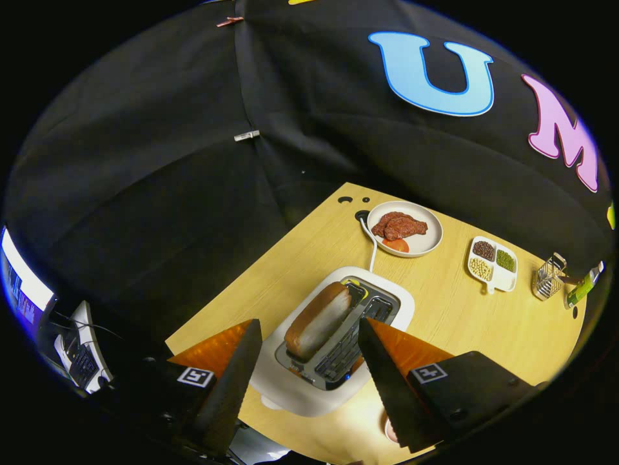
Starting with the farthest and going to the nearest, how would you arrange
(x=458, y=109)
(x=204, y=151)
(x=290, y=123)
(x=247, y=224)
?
1. (x=247, y=224)
2. (x=290, y=123)
3. (x=204, y=151)
4. (x=458, y=109)

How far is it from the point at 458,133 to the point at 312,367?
61.1 centimetres

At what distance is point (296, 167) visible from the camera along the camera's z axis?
0.830m

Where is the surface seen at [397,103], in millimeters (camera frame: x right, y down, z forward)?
(228, -392, 421)

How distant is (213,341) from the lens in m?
0.103

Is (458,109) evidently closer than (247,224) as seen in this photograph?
Yes

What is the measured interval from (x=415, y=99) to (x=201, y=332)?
817mm

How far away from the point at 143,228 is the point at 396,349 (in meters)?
0.743

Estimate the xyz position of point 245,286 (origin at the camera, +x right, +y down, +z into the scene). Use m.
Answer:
(-0.152, 0.144, 0.468)

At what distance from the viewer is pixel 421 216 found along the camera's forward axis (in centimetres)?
52.1

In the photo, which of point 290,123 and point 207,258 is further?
point 207,258

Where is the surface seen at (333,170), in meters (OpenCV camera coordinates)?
(0.086, -0.264, 0.748)

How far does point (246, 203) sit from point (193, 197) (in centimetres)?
22.9

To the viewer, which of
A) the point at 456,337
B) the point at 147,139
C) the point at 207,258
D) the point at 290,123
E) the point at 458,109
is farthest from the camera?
the point at 207,258

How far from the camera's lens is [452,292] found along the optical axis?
1.163ft

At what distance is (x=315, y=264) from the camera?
48.2cm

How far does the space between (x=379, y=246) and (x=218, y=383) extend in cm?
47.0

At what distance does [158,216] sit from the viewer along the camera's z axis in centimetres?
56.7

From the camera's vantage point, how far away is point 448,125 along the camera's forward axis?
0.378 metres

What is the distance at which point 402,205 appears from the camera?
0.552m

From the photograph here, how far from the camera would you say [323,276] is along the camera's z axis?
17.78 inches

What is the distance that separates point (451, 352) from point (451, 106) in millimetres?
613

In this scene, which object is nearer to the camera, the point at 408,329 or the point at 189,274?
the point at 408,329
